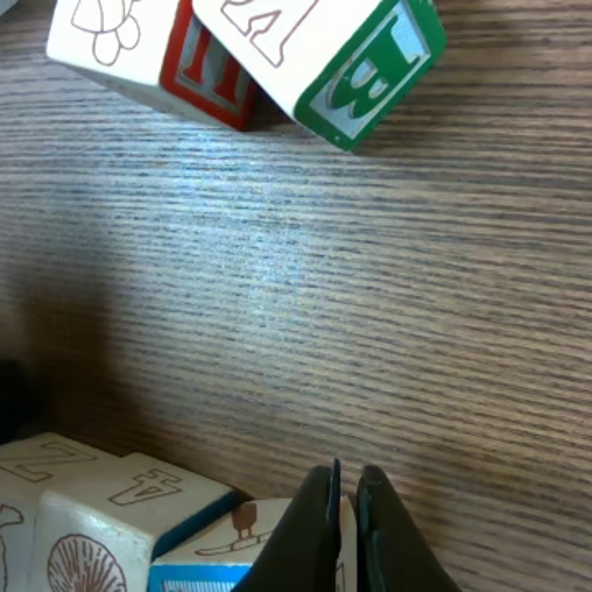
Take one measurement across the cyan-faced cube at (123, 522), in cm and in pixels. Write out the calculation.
Real size ≈ 3.4 cm
Endpoints: (37, 522), (209, 522)
Size in the image = 209 − 37 = 172 px
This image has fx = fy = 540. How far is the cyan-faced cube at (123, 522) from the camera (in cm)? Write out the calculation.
Depth = focal length × real size / size in the image = 540 × 3.4 / 172 = 10.7 cm
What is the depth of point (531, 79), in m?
0.103
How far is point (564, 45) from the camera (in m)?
0.101
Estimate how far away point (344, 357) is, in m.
0.117
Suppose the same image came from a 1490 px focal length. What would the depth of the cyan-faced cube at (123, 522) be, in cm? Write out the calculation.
Depth = focal length × real size / size in the image = 1490 × 3.4 / 172 = 29.5 cm
